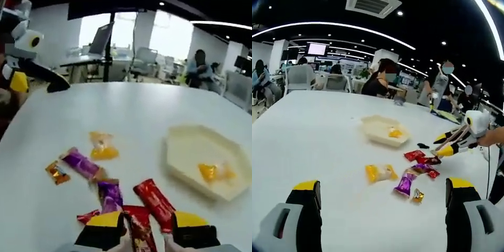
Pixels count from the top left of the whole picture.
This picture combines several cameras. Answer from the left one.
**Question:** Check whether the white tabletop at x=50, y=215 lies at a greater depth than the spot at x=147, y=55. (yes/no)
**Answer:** no

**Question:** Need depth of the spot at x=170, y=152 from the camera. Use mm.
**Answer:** 266 millimetres

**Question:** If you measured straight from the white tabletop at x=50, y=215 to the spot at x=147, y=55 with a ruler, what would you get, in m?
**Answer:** 3.141 metres

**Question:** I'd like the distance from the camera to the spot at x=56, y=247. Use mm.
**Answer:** 110 millimetres

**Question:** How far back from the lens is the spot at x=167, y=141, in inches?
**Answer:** 11.4 inches

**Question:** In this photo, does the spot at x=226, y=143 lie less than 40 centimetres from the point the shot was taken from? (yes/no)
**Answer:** yes

